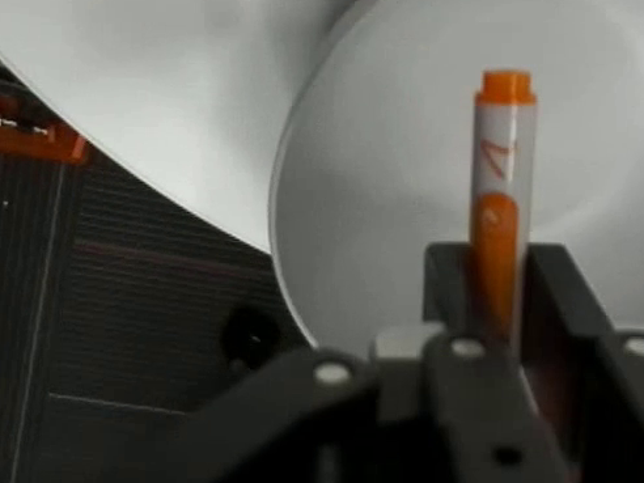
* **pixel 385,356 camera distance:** 0.136m
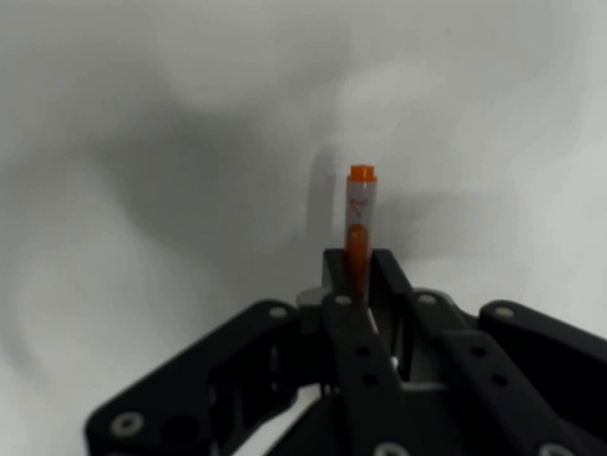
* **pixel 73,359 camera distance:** 0.218m
